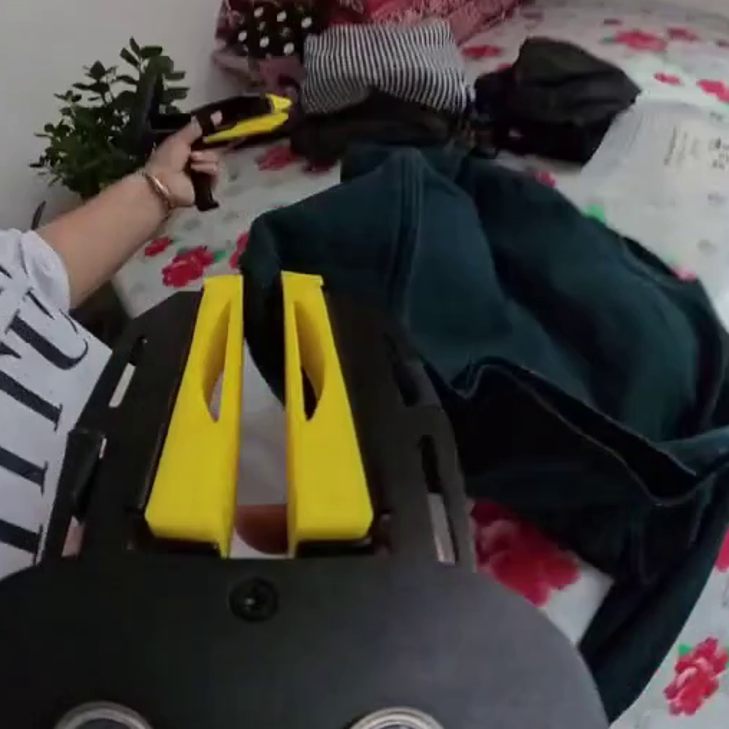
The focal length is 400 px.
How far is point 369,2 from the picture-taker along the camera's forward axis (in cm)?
99.0

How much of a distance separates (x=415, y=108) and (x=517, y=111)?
0.236m

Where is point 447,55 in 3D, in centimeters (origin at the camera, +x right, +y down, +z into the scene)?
(25.1, -70.8, 79.5)

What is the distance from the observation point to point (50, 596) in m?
0.041

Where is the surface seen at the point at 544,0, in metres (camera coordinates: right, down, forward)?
(1.027, -1.600, 1.374)

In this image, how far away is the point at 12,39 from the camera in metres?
0.666

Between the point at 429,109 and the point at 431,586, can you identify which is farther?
the point at 429,109

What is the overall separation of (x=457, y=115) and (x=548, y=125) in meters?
0.226

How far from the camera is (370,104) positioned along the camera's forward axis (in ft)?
2.765

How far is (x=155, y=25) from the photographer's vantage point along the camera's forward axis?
100.1cm

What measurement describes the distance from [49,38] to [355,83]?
1.112 meters

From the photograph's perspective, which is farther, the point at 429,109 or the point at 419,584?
the point at 429,109

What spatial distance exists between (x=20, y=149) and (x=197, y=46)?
32.46 inches

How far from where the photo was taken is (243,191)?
3.360 ft

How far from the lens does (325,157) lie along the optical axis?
1017mm

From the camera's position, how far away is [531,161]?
0.798m

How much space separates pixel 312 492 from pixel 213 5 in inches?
73.06

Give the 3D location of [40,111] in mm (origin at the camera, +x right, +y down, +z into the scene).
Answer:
(-1072, -861, 878)

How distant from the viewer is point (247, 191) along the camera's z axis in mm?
1016

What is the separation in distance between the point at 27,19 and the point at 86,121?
0.620 metres
